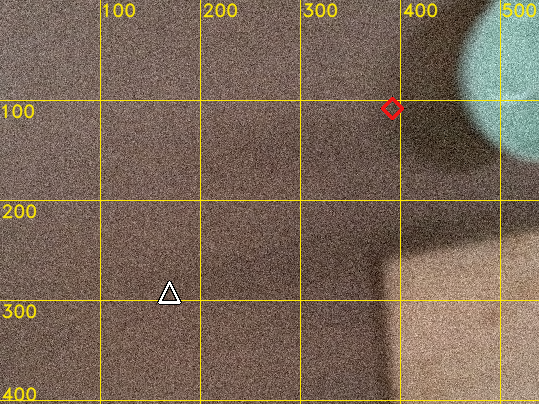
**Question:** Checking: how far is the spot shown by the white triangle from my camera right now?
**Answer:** About 43.8 centimetres.

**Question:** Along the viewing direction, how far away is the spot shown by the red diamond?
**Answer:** About 44.0 centimetres.

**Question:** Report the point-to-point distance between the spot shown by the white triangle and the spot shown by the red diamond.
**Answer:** About 21.3 centimetres.

